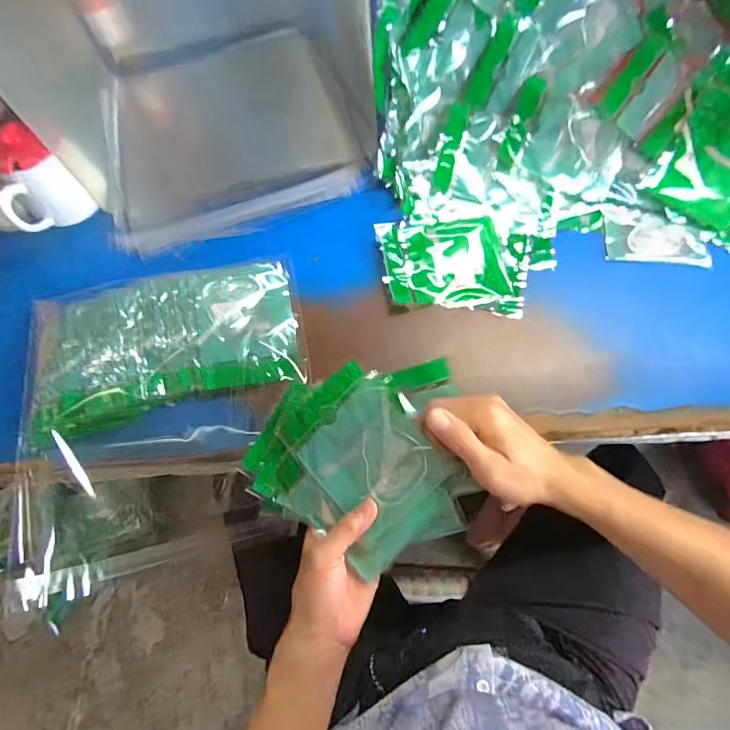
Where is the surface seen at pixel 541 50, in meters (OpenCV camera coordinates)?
(0.199, -0.353, 0.476)

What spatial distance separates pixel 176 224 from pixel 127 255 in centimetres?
7.1

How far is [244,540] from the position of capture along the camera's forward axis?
0.473m

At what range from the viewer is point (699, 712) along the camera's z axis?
0.932m

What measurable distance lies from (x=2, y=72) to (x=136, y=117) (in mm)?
351

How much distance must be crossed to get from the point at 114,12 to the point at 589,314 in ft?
2.448

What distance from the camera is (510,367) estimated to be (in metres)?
0.441

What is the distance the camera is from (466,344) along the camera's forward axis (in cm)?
45.6

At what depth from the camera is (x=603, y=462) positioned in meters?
0.691

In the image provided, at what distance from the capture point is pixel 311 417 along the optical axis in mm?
388

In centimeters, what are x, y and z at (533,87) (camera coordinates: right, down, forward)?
(19.2, -31.6, 48.2)

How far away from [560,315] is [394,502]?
0.262m

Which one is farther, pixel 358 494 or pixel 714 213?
pixel 714 213

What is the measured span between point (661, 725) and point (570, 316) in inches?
43.03

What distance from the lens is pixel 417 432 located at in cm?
36.1

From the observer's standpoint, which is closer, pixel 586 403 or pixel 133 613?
pixel 586 403

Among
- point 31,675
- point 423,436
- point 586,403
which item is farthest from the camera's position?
point 31,675

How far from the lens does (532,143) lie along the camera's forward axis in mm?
487

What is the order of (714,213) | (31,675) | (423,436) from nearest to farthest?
1. (423,436)
2. (714,213)
3. (31,675)

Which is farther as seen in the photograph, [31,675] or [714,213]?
[31,675]

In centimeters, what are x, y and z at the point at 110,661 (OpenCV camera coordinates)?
(-60.6, 70.3, 100.6)

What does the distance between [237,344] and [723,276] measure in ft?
1.731

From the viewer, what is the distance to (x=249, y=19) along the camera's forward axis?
25.99 inches
